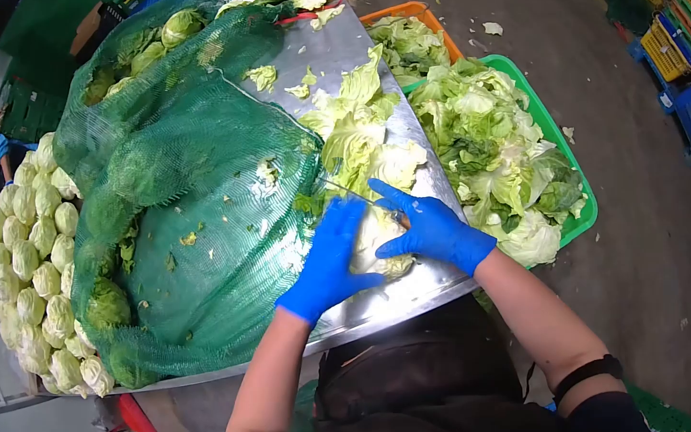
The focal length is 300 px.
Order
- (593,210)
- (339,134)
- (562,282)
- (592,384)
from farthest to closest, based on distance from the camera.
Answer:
(562,282), (593,210), (339,134), (592,384)

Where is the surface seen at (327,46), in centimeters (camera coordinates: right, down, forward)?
(-5.1, -39.6, 61.1)

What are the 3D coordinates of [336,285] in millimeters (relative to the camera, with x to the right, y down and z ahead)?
(-12, 87, 363)

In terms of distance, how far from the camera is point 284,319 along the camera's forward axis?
1.128 feet

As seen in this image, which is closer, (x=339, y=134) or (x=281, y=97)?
(x=339, y=134)

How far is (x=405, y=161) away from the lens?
0.51 metres

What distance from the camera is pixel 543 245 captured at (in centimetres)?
60.3

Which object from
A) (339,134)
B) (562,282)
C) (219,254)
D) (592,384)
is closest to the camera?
(592,384)

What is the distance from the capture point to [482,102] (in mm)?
567

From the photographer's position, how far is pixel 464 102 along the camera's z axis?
1.986 feet

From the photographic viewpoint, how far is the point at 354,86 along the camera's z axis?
566mm

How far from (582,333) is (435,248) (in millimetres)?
211

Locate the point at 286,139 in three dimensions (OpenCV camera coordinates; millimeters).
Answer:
(-117, -148, 553)

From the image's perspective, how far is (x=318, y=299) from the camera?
1.163ft

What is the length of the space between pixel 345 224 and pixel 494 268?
7.81 inches

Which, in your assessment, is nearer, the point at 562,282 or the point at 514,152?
the point at 514,152

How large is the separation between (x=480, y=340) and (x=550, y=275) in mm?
1228

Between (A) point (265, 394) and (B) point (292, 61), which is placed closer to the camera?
(A) point (265, 394)

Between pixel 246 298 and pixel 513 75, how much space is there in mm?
961

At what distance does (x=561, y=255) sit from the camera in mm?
1231

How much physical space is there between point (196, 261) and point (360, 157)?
41.5 cm

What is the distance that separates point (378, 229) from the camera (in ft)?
1.34

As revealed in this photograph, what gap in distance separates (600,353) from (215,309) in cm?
66.5
